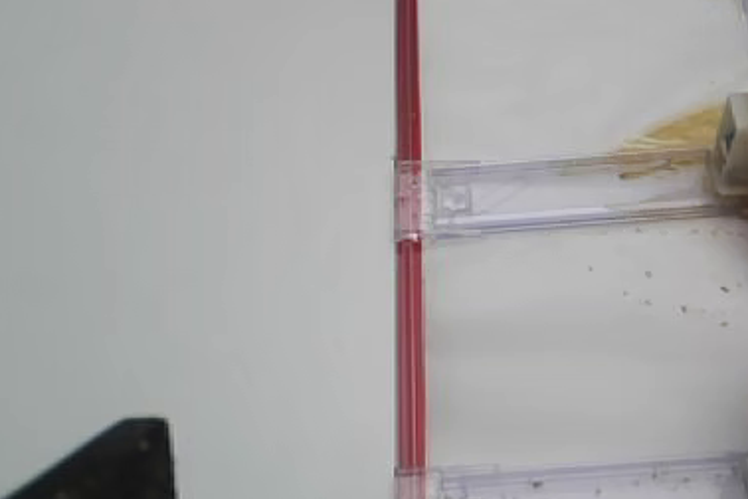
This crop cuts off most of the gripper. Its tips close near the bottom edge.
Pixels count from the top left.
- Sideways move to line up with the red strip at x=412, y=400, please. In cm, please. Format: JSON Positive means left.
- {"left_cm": 2.5}
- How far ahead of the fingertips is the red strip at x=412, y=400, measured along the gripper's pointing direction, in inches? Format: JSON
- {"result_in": 8.4}
